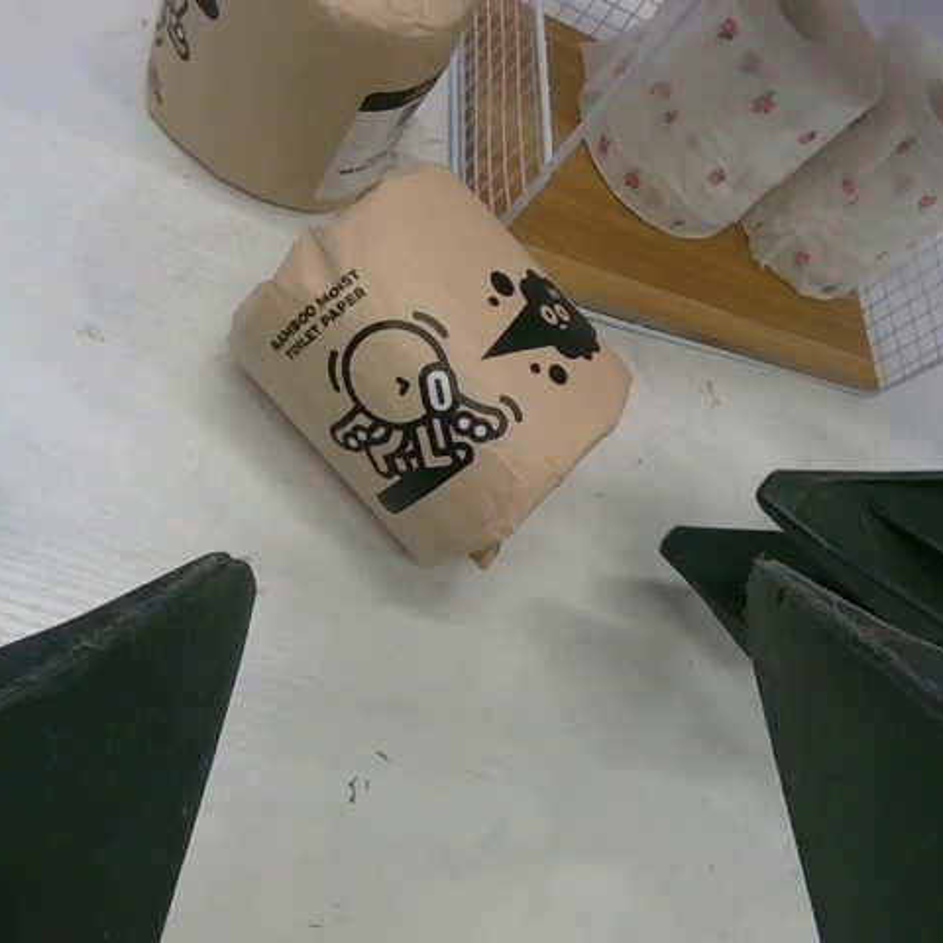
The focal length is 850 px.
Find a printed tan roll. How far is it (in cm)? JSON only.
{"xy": [287, 79], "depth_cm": 30.4}
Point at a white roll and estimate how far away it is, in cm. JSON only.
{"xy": [912, 167], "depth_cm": 44.0}
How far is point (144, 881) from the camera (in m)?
0.111
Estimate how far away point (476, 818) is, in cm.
32.6
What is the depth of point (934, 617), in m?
0.254
